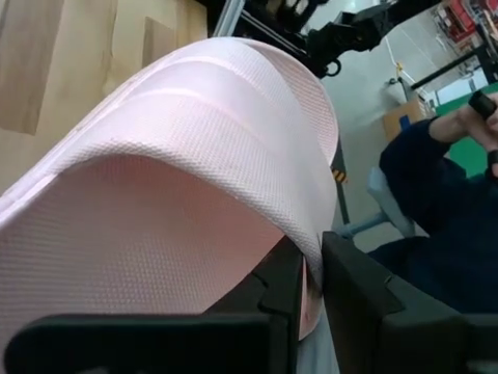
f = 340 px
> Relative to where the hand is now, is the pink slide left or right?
left
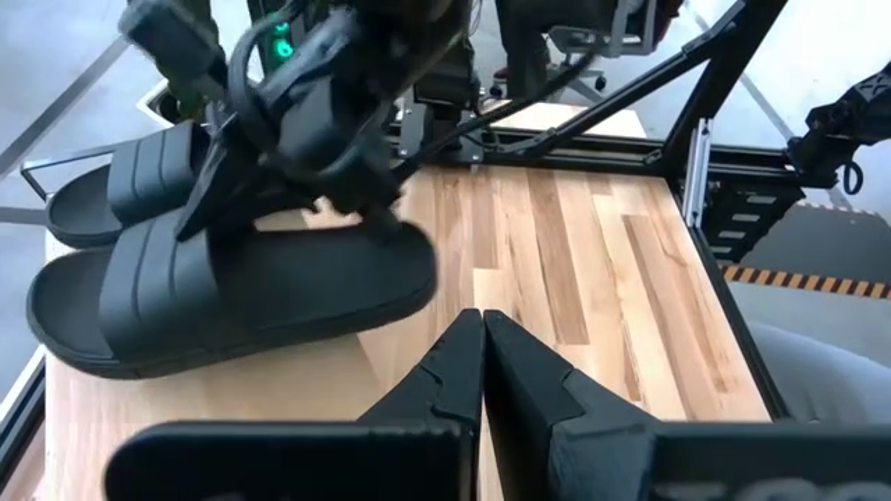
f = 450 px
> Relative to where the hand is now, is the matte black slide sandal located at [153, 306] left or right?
left
